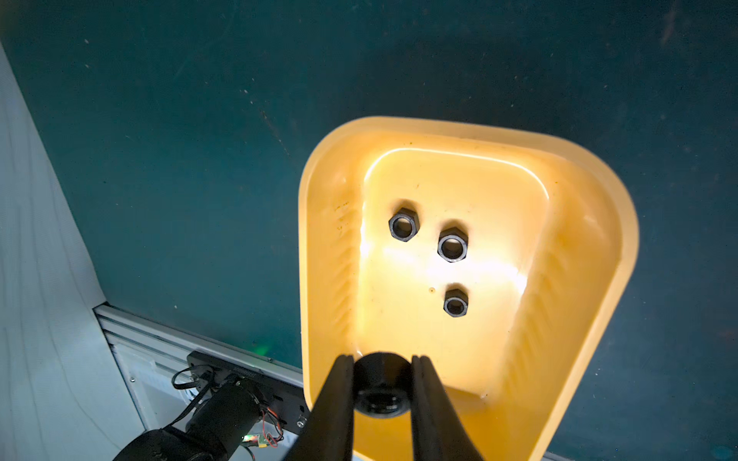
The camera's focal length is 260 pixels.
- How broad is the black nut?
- 0.018 m.
